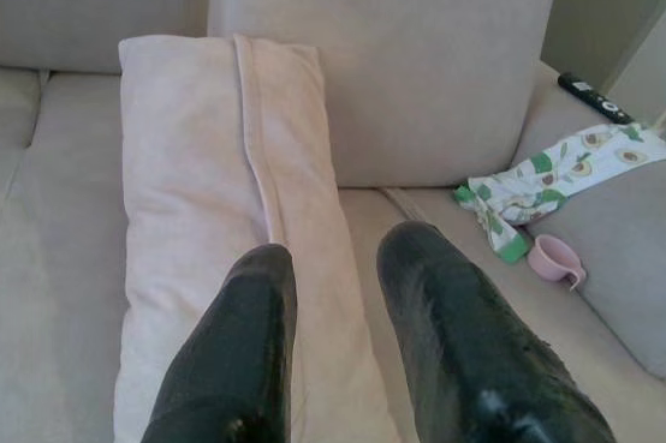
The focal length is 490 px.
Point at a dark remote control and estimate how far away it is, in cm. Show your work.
Pixel: (594, 96)
Edge pixels: (560, 76), (630, 123)
Apparent span = √((630 − 560)² + (123 − 76)²) = 84 px
Real span ≈ 16.1 cm
Distance from the camera = focal length × real span / apparent span = 490 × 16.1 / 84 = 93.9 cm
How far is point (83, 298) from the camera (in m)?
0.558
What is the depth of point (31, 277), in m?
0.566
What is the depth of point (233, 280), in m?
0.083
